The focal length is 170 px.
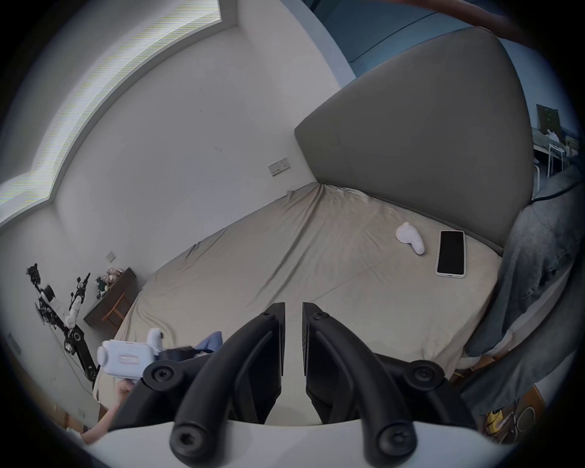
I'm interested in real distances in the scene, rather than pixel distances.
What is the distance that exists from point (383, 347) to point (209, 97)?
1822mm

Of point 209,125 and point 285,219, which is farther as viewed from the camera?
point 209,125

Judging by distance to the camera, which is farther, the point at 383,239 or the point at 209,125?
the point at 209,125

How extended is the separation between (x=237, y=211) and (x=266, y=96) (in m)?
1.067

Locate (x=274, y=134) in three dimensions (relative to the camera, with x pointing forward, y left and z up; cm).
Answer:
(131.7, 15.3, 85.0)

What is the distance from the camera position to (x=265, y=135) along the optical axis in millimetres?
1303

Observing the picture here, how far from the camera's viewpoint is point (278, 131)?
1312mm

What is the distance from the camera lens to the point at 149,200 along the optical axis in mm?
1253

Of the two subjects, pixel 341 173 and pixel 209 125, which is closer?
pixel 341 173

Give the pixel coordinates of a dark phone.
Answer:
[450, 253]

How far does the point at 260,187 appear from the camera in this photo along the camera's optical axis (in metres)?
1.468

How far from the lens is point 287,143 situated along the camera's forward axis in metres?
1.368

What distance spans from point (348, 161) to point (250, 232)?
0.734 m

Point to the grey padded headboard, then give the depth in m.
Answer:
(421, 127), 0.306 m

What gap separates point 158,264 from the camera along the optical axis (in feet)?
4.887

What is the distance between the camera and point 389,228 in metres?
0.529

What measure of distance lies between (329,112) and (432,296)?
794 millimetres

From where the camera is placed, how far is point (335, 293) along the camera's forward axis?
41.9cm

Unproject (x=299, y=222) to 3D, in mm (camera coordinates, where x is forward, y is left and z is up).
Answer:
(888, -38, 62)
